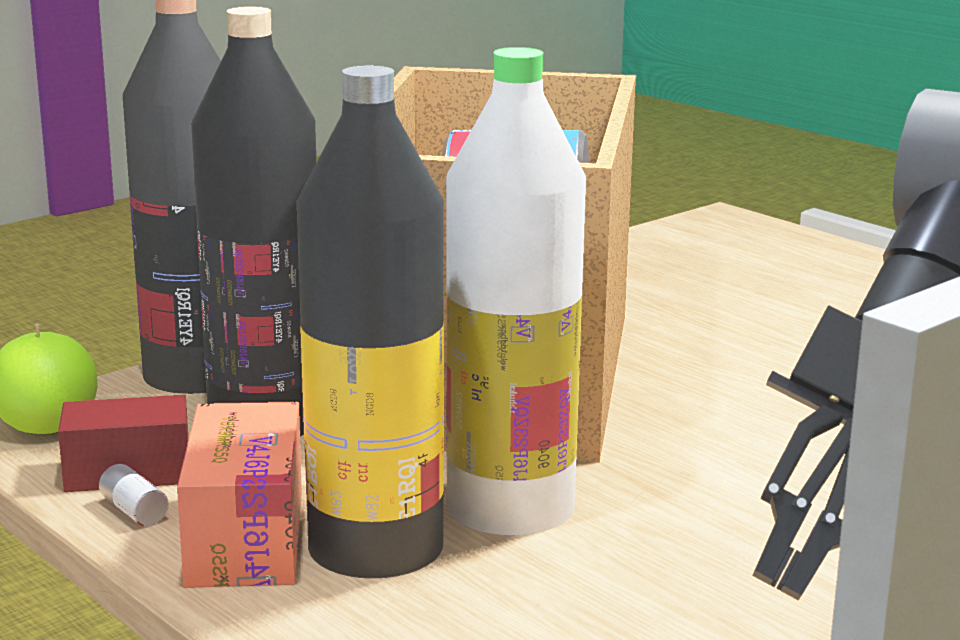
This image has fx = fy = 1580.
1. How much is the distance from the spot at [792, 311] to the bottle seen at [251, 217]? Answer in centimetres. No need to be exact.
56 cm
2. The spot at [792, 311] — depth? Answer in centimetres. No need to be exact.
144 cm
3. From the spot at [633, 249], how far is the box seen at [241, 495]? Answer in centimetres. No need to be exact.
74 cm
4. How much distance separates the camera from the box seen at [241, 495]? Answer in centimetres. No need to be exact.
96 cm
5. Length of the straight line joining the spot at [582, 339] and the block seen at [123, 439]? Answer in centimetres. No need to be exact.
33 cm
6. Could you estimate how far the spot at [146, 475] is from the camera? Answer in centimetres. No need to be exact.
110 cm
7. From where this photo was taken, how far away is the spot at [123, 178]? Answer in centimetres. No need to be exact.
434 cm
